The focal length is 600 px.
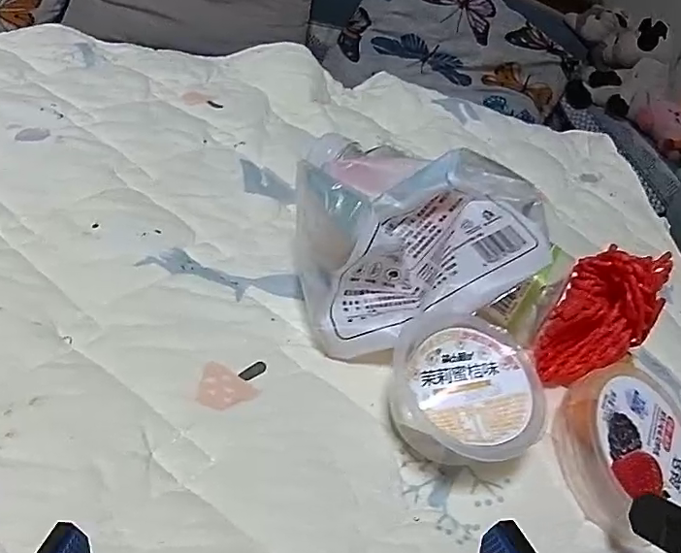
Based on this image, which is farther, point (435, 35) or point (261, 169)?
point (435, 35)

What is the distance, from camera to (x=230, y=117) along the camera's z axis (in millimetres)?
414

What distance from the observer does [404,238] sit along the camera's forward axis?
279mm

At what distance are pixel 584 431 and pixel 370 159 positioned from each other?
17.0 centimetres

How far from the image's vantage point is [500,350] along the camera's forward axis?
9.96 inches

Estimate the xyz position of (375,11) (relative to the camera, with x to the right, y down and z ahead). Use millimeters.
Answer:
(104, -695, 1454)

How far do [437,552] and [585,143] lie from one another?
542 mm

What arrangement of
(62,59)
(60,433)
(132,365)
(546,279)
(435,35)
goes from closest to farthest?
(60,433)
(132,365)
(546,279)
(62,59)
(435,35)

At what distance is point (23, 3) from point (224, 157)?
1252 mm

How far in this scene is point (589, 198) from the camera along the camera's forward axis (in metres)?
0.527

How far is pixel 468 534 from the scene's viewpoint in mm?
219

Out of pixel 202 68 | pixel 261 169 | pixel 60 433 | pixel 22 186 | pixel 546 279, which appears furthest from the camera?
pixel 202 68

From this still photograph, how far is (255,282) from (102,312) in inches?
3.03

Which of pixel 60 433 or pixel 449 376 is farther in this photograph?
pixel 449 376

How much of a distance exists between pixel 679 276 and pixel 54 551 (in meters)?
0.536

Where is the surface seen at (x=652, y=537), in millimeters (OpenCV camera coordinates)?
(130, 99, 203)

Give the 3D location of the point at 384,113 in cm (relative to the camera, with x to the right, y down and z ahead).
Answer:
(4.0, -14.2, 50.6)

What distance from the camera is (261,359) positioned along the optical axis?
25.3 cm

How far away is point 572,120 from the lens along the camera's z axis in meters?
1.576

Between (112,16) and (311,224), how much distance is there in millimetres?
1307

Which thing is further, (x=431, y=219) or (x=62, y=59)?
(x=62, y=59)

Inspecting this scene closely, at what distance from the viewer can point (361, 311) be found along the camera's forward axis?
0.261 metres

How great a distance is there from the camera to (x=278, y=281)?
0.973 ft
